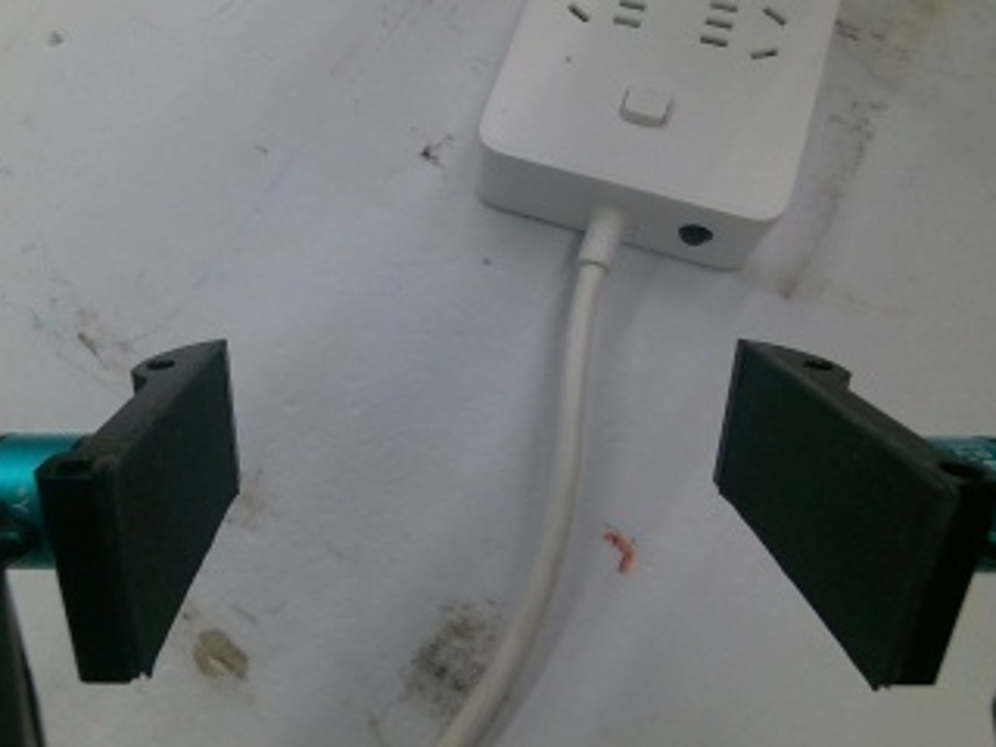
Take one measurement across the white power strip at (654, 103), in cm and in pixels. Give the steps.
True size ≈ 8.5 cm
Edge pixels: (501, 67), (804, 140)
Apparent size = √((804 − 501)² + (140 − 67)²) = 312 px
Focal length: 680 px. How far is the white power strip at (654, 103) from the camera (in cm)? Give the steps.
Distance = focal length × true size / apparent size = 680 × 8.5 / 312 = 18.5 cm
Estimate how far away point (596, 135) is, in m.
0.187
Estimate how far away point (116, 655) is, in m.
0.075
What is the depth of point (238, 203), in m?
0.226
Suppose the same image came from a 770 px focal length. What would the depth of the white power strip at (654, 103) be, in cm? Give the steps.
Distance = focal length × true size / apparent size = 770 × 8.5 / 312 = 21.0 cm
